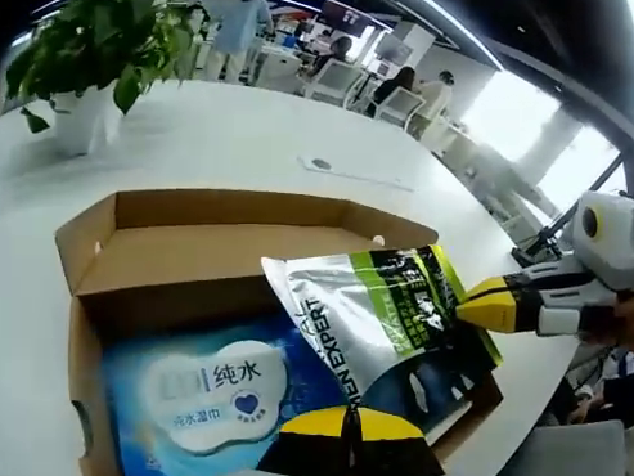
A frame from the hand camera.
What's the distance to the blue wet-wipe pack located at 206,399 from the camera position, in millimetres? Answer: 144mm
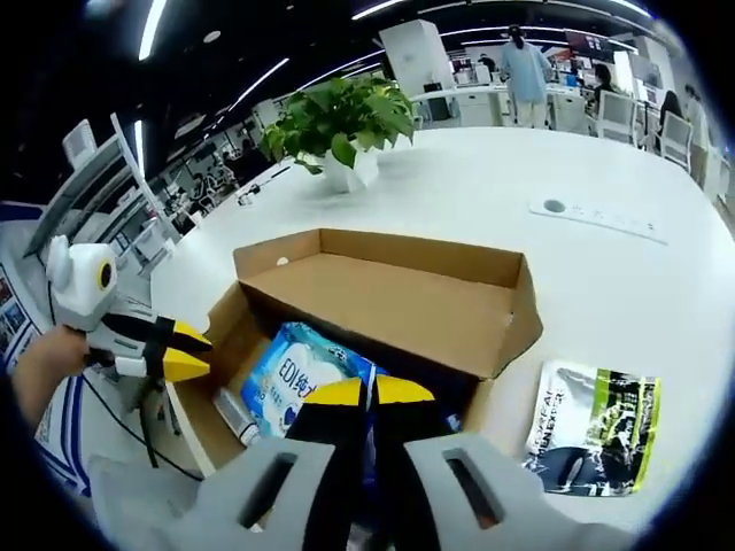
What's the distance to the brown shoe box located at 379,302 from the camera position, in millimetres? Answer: 207mm
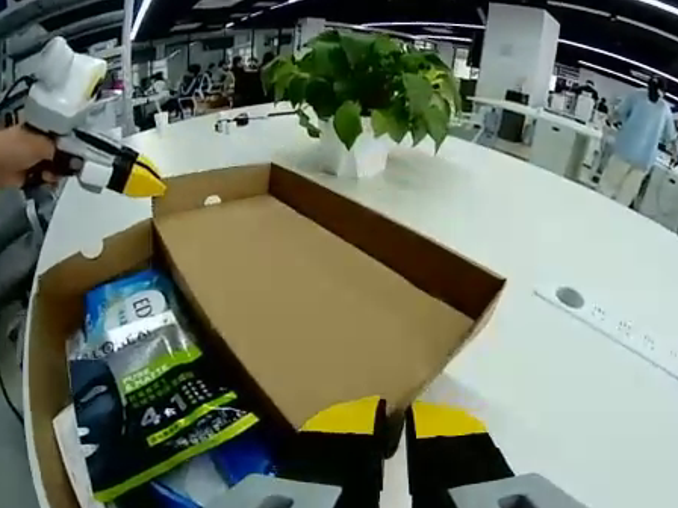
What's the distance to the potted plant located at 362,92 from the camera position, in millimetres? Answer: 480mm
